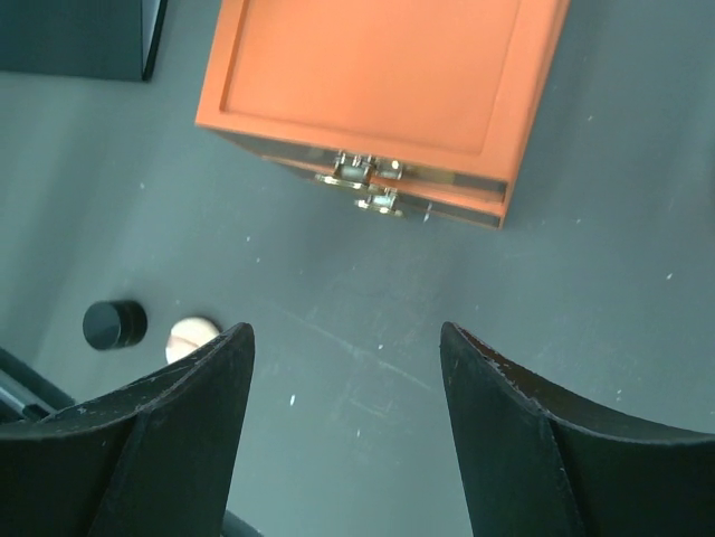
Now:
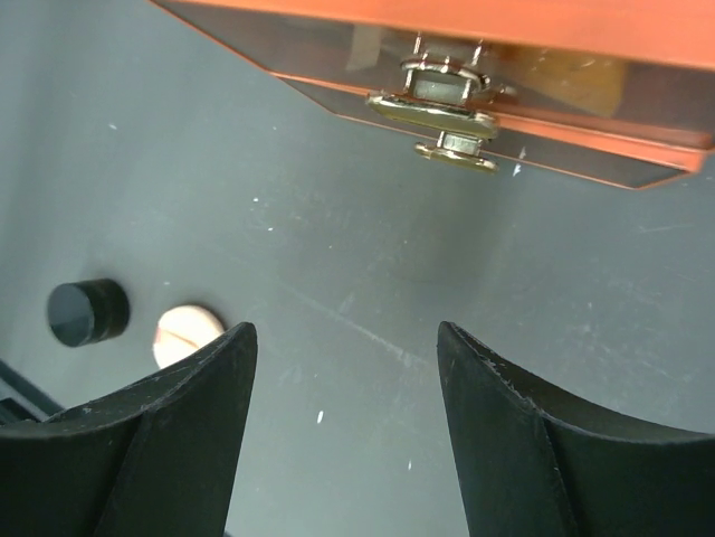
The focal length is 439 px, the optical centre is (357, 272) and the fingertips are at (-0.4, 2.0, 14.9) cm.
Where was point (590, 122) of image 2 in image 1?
[443, 187]
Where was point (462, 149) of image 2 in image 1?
[384, 204]
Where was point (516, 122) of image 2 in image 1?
[406, 186]
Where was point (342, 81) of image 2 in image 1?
[302, 161]
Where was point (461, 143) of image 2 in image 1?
[383, 200]
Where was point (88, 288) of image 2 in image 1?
[117, 305]
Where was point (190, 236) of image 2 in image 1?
[197, 265]
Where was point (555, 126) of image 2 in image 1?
[428, 189]
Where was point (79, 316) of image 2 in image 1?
[110, 325]
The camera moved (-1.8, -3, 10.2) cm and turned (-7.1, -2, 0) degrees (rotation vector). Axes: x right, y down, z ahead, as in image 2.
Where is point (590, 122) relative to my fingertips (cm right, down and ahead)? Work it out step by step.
Same point in image 1: (443, 187)
Lens distortion: small
With the camera's turn undone = (443, 187) rotated by (7.1, 2, 0) degrees = (462, 128)
Shift in x = 462 - 590 = -128 px
Pixels from centre = 462 - 357 = 105 px
Depth = (focal length * move right - pixels from centre * move ahead) / shift = (439 * (-1.8) - 105 * 10.2) / (-128) = (-790.2 - 1071) / (-128) = -1861.2 / (-128) = 14.5 cm
Right of the camera = (x - centre x) * depth / focal length = (590 - 357) * 14.5 / 439 = 7.7 cm
Down from the camera = (y - centre y) * depth / focal length = (122 - 272) * 14.5 / 439 = -5.0 cm
From the fingertips = (right, down, depth) - fingertips = (7.7, -5.0, 14.5) - (-0.4, 2.0, 14.9) = (8.1, -7.0, -0.4) cm
Between the fingers? no
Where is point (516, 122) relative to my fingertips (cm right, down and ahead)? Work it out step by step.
Same point in image 1: (406, 186)
Lens distortion: small
With the camera's turn undone = (406, 186) rotated by (7.1, 2, 0) degrees = (423, 127)
Shift in x = 423 - 516 = -93 px
Pixels from centre = 423 - 357 = 66 px
Depth = (focal length * move right - pixels from centre * move ahead) / shift = (439 * (-1.8) - 66 * 10.2) / (-93) = (-790.2 - 673.2) / (-93) = -1463.4 / (-93) = 15.7 cm
Right of the camera = (x - centre x) * depth / focal length = (516 - 357) * 15.7 / 439 = 5.7 cm
Down from the camera = (y - centre y) * depth / focal length = (122 - 272) * 15.7 / 439 = -5.4 cm
From the fingertips = (right, down, depth) - fingertips = (5.7, -5.4, 15.7) - (-0.4, 2.0, 14.9) = (6.1, -7.4, 0.8) cm
Between the fingers? no
